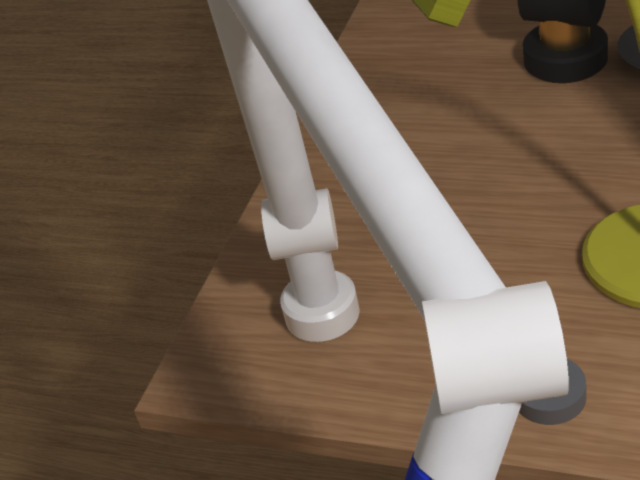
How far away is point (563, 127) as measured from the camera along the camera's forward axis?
1.251m

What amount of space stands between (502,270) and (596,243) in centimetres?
9.6

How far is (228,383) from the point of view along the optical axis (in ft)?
3.401

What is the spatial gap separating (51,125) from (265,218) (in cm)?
234.8

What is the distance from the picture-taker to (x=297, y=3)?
26.35 inches

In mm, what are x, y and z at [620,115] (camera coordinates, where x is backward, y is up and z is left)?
(-1249, 145, -349)

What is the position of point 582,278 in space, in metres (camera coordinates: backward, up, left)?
(-1.059, -0.038, -0.259)

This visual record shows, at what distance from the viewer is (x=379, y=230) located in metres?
0.574

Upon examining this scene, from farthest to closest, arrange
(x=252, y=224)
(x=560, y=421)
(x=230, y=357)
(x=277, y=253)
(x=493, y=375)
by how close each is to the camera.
(x=252, y=224) > (x=230, y=357) > (x=277, y=253) > (x=560, y=421) > (x=493, y=375)

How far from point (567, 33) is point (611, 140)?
0.159m

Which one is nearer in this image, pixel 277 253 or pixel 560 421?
pixel 560 421

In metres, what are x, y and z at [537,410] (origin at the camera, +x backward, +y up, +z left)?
(-0.923, -0.147, -0.187)

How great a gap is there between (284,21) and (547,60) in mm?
716

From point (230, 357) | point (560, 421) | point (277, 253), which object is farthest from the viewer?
point (230, 357)

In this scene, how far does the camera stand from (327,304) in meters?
1.044

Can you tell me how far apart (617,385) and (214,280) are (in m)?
0.437

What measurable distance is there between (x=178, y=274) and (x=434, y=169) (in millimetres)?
1418

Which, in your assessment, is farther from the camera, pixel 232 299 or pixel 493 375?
pixel 232 299

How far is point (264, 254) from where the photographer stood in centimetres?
117.3

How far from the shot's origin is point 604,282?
1.027 metres

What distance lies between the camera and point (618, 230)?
107.6 centimetres

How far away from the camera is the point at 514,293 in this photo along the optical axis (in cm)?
52.3

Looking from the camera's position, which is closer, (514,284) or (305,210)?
(305,210)
